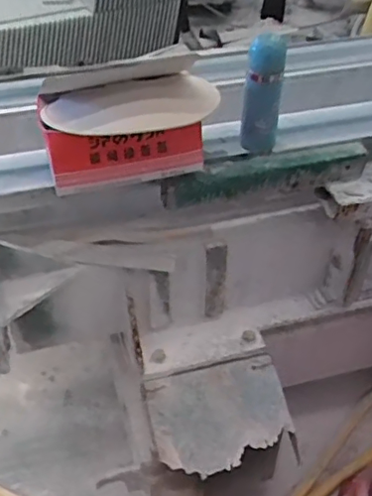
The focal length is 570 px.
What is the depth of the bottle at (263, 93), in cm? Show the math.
Endpoints: (269, 32), (256, 155)
Actual span ≈ 21.4 cm
Span in pixels = √((269 - 256)² + (155 - 32)²) = 124 px
Distance from the camera = focal length · actual span / span in pixels = 570 · 21.4 / 124 = 98.4 cm
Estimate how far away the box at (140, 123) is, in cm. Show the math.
Endpoints: (41, 130), (221, 98)
Actual span ≈ 30.1 cm
Span in pixels = √((221 - 41)² + (130 - 98)²) = 183 px
Distance from the camera = focal length · actual span / span in pixels = 570 · 30.1 / 183 = 93.8 cm
